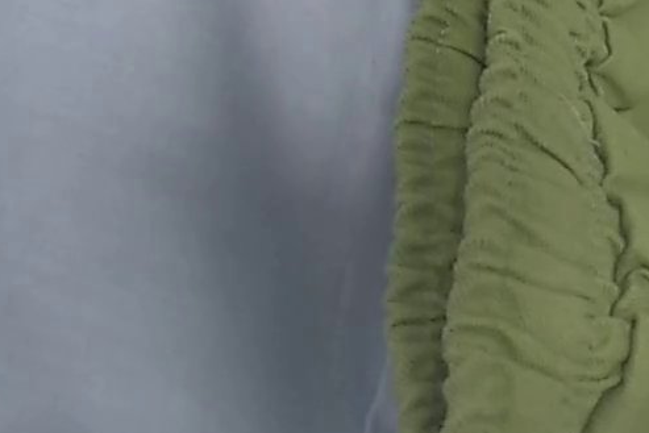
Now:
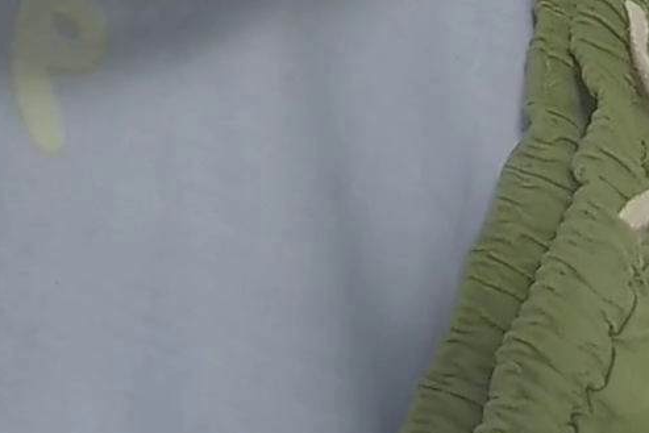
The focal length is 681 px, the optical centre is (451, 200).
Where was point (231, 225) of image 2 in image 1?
out of view
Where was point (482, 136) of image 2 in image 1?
out of view
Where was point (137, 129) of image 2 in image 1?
out of view
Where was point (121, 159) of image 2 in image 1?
out of view
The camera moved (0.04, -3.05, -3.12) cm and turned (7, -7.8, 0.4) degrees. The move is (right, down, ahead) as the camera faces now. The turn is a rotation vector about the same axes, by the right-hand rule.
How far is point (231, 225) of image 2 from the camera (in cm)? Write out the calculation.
In image 1: out of view, so can't triangulate
Depth ≈ 14.6 cm
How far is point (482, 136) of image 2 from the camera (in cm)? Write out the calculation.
In image 1: out of view, so can't triangulate
Depth ≈ 18.5 cm
